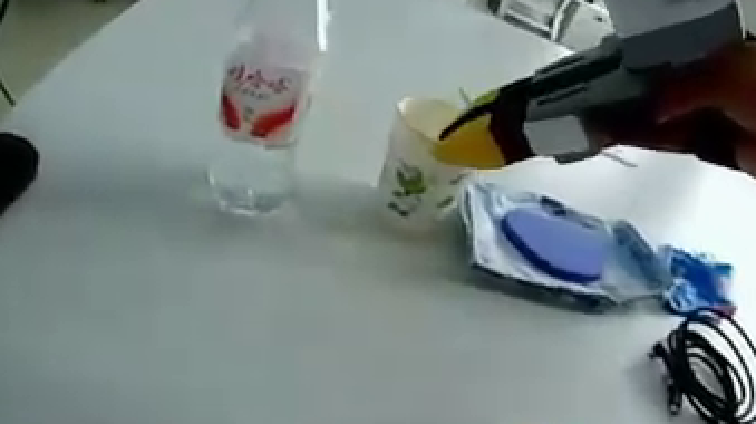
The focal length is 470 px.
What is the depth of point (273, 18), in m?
0.21
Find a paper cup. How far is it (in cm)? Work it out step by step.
Position in the image: (418, 188)
Opposite edges: (410, 227), (441, 101)
Size in pixels = sqrt((441 - 410)**2 + (227 - 101)**2) = 130 px
Physical size ~ 9.3 cm
Depth = focal length * physical size / size in pixels = 470 * 9.3 / 130 = 33.6 cm
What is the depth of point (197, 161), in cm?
30.8
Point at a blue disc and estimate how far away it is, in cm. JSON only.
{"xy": [556, 244], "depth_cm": 38.4}
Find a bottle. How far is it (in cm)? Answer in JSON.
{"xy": [279, 54], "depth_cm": 21.8}
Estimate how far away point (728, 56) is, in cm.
16.7
